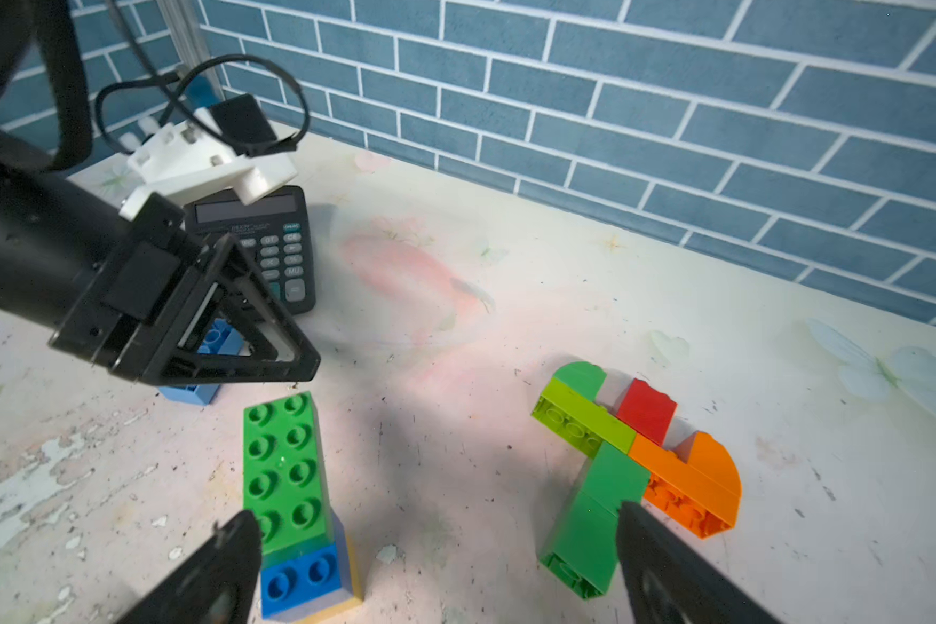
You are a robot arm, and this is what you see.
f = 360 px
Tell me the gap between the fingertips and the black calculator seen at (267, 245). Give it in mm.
My estimate: 338 mm.
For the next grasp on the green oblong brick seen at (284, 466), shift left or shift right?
Going by the photo, left.
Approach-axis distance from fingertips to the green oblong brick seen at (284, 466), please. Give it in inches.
Roughly 2.0 in.
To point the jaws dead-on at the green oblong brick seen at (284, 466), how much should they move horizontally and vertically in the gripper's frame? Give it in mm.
The gripper should go 64 mm to the left and 38 mm down.
